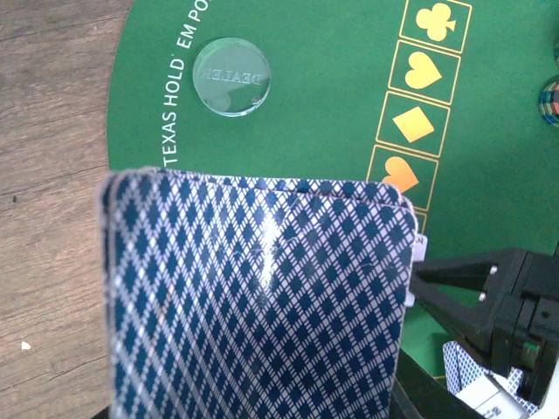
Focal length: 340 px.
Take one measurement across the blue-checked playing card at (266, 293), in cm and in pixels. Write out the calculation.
Physical size: about 4.7 cm
Endpoints: (106, 293), (404, 293)
Size in the image = 404 - 106 = 298 px
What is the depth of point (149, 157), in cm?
26.7
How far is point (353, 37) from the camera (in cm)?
28.0
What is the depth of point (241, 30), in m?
0.275
